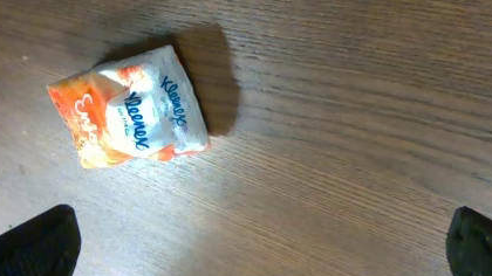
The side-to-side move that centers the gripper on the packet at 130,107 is six centimetres left.
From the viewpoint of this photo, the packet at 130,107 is seventeen centimetres away.
